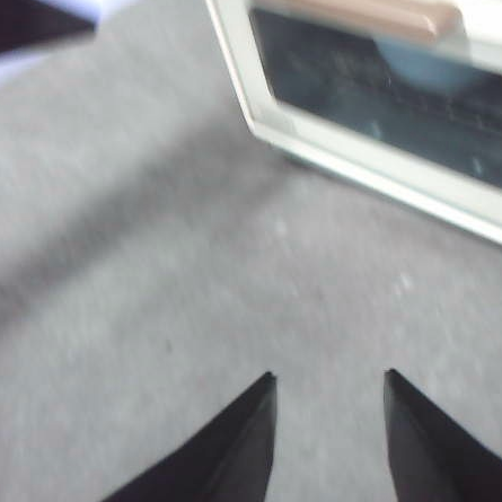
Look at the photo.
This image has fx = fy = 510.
> would 0.12 m of forward travel leave the gripper short of the oven
True or false?
True.
> what in-plane offset gets the end effector aligned with the oven in the wrist cam view
In metres, please. Answer in a sentence.
Depth aside, aligning with the oven needs a move of 0.074 m to the right and 0.047 m up.
